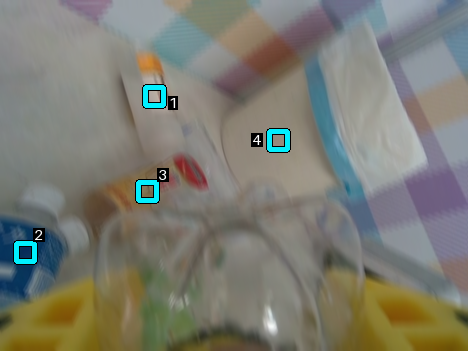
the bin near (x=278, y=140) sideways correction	right 8.1 centimeters
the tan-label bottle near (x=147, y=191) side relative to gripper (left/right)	left
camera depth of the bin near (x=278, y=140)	48.1 centimeters
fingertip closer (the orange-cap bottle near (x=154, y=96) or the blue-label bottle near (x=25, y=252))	the blue-label bottle
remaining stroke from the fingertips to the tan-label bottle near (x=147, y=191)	18.7 centimeters
